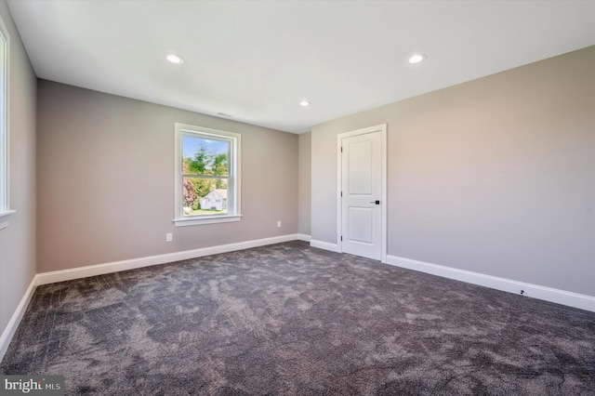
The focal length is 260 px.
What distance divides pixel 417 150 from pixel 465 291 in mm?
1902

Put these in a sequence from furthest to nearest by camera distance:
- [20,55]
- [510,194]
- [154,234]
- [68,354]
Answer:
[154,234]
[510,194]
[20,55]
[68,354]

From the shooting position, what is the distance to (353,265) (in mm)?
3893

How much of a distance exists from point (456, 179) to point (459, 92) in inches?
43.4

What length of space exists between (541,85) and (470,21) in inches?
52.5

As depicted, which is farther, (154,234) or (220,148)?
(220,148)

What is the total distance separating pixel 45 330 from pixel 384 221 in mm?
3964

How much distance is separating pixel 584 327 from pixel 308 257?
313 cm

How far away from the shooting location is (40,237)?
3.08 meters

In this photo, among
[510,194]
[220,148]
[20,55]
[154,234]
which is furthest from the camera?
[220,148]

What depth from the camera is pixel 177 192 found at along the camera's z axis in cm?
414

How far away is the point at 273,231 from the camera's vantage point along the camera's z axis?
18.2 feet

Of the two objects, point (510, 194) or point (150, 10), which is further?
point (510, 194)

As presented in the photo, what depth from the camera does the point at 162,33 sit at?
2.21m

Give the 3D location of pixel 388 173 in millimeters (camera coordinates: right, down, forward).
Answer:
(1406, -382, 3967)

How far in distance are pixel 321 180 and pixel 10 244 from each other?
416 cm

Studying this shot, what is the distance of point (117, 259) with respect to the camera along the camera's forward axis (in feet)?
11.8

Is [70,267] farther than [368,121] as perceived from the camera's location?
No

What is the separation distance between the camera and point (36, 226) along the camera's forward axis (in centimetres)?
304

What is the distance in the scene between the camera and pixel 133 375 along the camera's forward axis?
5.15ft

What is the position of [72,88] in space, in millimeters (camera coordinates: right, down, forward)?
(-2893, -1402, 3281)

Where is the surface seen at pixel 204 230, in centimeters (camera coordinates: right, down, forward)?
(-162, 56, 447)

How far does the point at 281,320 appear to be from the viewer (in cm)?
226
